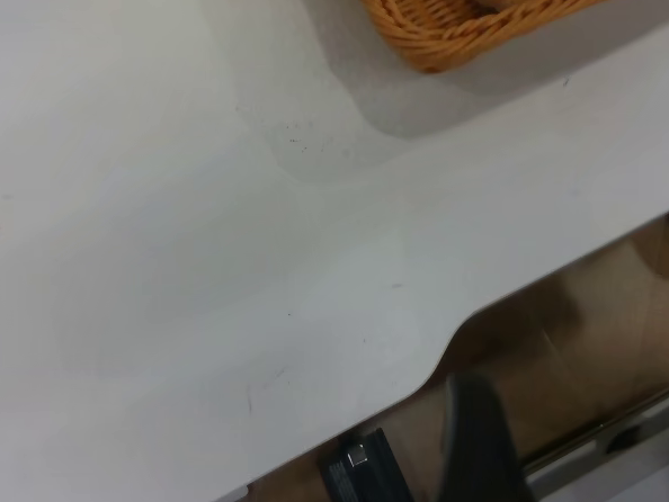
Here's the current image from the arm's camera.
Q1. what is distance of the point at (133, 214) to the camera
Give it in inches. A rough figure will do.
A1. 17 in

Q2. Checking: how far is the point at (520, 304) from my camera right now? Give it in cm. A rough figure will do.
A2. 133 cm

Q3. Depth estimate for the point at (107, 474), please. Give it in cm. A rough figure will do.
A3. 39 cm

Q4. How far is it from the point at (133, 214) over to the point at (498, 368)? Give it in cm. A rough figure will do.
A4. 100 cm

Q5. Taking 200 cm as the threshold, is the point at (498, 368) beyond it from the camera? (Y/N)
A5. N

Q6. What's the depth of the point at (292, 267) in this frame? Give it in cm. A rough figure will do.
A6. 41 cm

